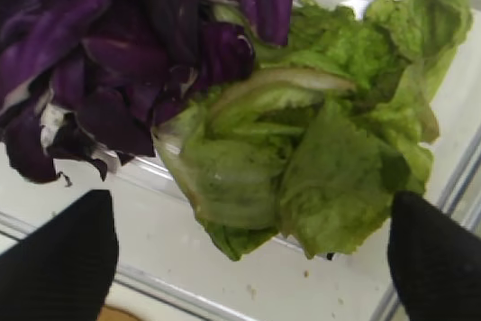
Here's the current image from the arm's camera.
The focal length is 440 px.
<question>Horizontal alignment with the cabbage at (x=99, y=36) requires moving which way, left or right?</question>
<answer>left</answer>
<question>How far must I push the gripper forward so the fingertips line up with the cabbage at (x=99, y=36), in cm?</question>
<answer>4.4 cm</answer>
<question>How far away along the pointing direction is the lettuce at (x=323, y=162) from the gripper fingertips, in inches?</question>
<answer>1.0 in</answer>
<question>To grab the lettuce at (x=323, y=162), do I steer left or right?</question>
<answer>right</answer>
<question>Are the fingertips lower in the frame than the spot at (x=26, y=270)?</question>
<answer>no</answer>
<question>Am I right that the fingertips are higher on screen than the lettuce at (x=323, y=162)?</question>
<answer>no</answer>
